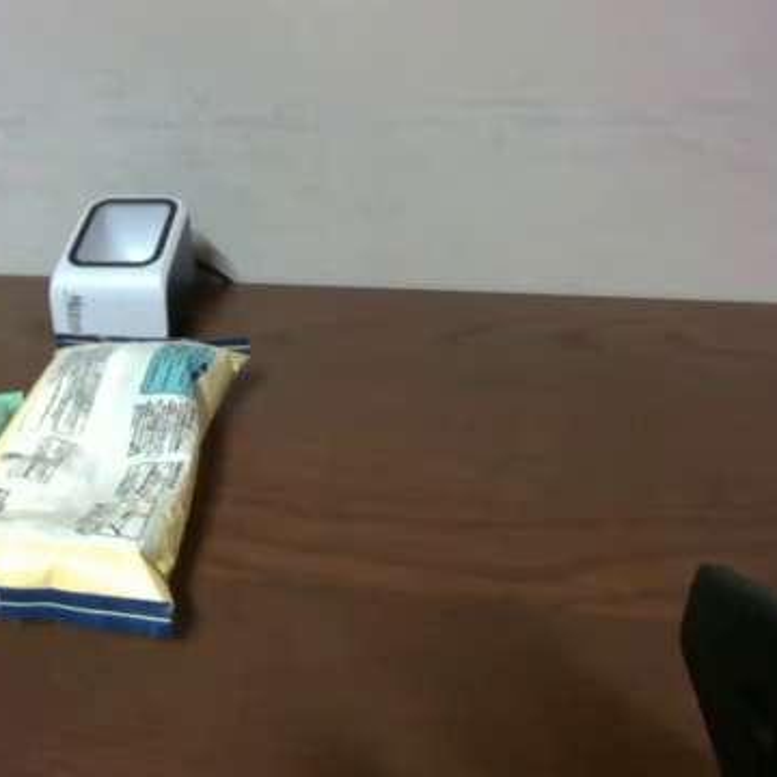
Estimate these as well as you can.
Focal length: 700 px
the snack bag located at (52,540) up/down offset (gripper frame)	down by 11 centimeters
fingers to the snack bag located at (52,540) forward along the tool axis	17 centimeters
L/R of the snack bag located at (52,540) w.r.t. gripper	left
